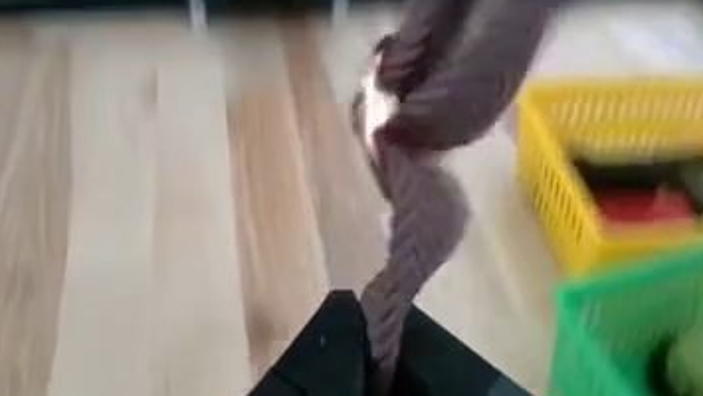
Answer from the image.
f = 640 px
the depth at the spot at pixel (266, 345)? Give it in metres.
0.294 m

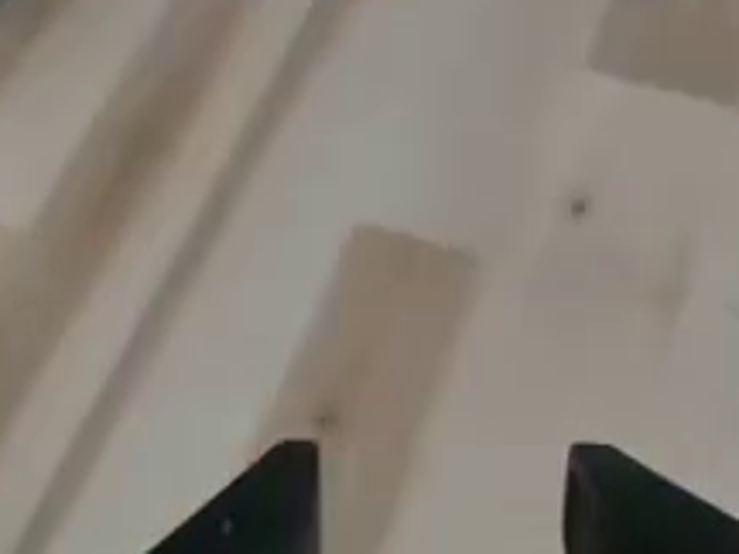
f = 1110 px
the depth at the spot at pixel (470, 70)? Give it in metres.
0.339 m

